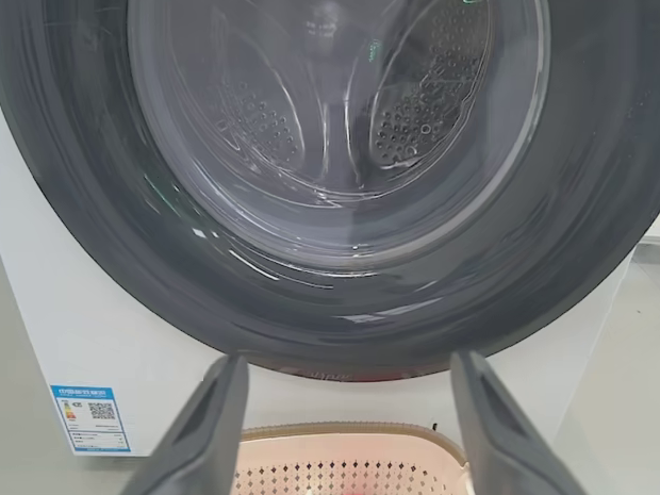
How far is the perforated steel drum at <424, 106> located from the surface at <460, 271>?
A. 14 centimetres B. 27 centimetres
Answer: A
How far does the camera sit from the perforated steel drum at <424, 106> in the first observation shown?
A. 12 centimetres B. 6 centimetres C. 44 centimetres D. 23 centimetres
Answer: C
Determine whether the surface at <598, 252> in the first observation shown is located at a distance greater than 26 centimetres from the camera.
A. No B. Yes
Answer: B
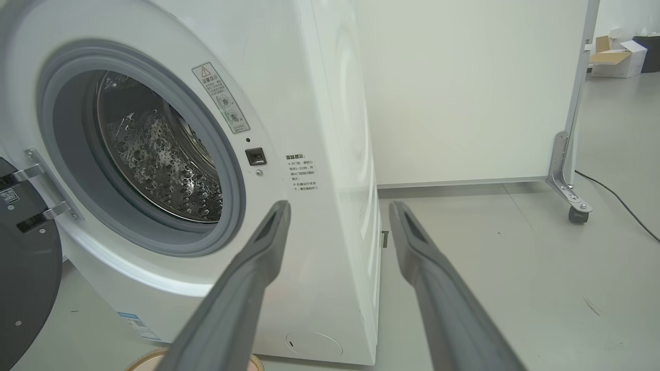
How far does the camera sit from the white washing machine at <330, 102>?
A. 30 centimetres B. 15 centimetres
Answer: A
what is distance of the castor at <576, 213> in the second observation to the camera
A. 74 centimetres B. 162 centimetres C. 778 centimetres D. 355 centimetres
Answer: A
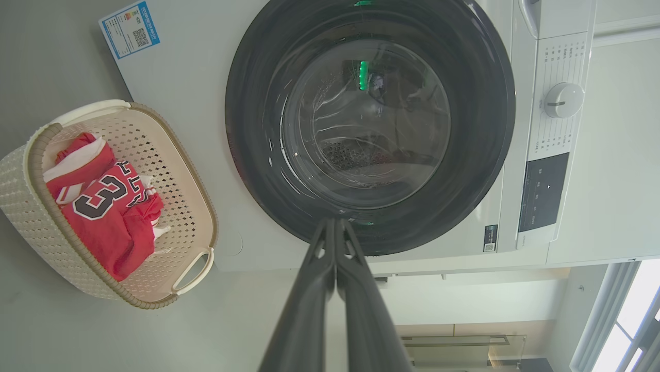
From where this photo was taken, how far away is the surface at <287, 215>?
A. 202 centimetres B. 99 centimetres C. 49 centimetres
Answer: C
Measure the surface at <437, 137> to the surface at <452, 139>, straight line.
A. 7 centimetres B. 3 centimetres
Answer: B
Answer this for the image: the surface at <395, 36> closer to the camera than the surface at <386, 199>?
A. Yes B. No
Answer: A
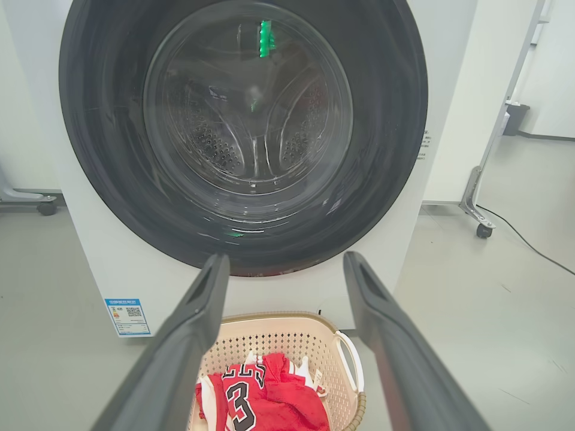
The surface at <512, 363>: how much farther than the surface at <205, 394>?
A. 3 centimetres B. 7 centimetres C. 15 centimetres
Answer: C
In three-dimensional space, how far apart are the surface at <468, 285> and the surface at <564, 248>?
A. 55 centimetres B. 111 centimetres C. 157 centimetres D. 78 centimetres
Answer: A
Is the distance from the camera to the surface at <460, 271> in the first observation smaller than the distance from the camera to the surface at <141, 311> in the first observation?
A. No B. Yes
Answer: B
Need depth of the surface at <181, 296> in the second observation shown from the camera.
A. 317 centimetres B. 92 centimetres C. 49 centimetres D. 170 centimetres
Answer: C
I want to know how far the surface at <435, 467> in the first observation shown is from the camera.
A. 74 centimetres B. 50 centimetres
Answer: B
